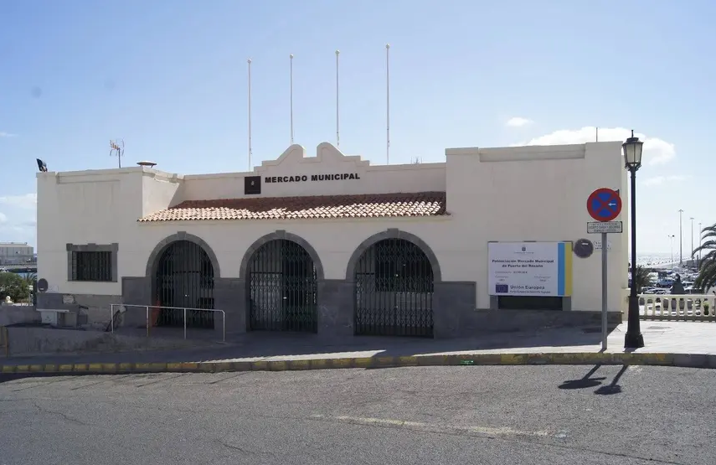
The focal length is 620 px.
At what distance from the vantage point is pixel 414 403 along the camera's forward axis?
8.72 metres

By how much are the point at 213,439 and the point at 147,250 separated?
11.7m

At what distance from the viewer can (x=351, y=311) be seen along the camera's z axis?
16.0 m

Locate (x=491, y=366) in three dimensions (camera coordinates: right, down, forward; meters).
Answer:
(2.43, 2.43, 11.19)

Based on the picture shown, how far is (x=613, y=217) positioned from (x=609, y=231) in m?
0.38

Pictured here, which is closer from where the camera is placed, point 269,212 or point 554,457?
point 554,457

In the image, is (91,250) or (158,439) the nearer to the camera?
(158,439)

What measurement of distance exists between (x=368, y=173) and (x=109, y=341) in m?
8.88

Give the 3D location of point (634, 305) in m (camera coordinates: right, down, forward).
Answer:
(5.14, 1.36, 11.48)

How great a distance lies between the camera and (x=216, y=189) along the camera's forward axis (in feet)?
65.2

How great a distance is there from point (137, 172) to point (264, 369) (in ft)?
28.5

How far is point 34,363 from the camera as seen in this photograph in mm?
16497

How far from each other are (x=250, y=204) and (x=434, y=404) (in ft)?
37.1

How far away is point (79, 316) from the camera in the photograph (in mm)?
19201

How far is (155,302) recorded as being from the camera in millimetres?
18342

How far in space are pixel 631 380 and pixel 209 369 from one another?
27.4 feet

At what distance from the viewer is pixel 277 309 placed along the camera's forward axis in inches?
695

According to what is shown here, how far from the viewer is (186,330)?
690 inches

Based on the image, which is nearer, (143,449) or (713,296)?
(143,449)

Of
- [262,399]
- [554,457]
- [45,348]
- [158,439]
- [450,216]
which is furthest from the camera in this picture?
[45,348]

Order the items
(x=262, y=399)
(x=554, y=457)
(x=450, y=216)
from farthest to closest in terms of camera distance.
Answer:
(x=450, y=216), (x=262, y=399), (x=554, y=457)

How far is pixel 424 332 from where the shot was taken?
15975mm

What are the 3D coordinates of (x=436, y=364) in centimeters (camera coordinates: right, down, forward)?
(151, 252, 1180)
